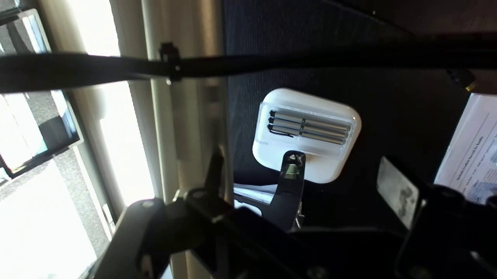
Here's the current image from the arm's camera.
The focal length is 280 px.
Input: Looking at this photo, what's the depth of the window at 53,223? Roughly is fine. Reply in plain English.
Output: About 61 cm from the camera.
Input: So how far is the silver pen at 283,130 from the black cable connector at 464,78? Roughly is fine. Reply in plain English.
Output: I'd say 28 cm.
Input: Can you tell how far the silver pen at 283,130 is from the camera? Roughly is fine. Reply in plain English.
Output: 51 cm, roughly.
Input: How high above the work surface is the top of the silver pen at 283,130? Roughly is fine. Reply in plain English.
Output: It reaches 3 cm.
